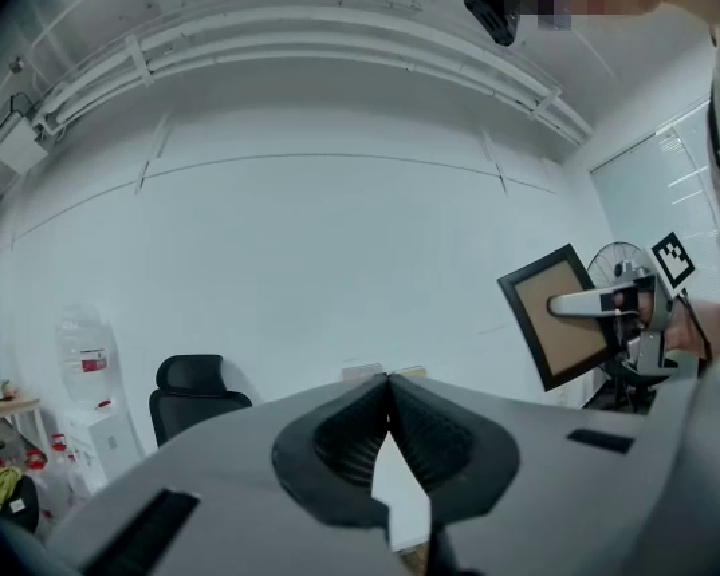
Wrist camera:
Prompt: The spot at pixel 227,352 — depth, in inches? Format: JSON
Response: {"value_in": 32.7}

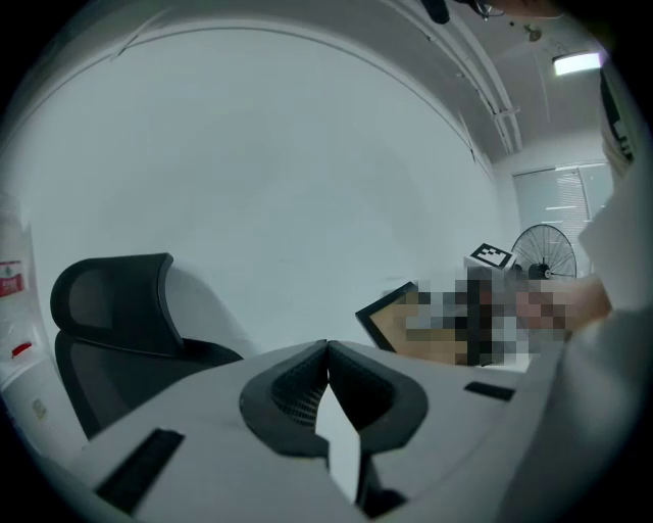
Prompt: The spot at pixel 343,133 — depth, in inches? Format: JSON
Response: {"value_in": 15.3}

